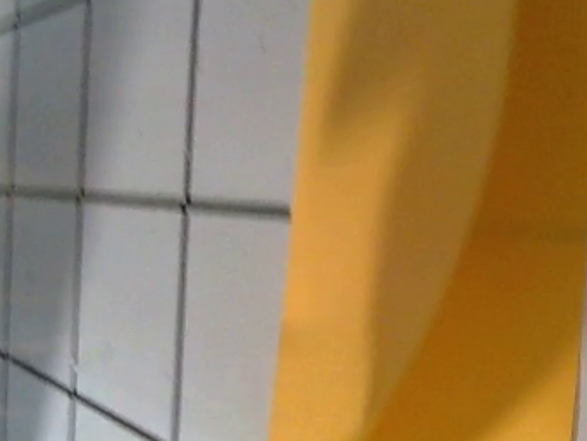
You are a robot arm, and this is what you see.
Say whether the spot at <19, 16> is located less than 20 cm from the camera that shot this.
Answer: Nope
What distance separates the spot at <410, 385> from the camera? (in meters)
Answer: Approximately 0.184 m
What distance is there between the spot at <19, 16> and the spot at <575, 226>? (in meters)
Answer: Approximately 0.380 m
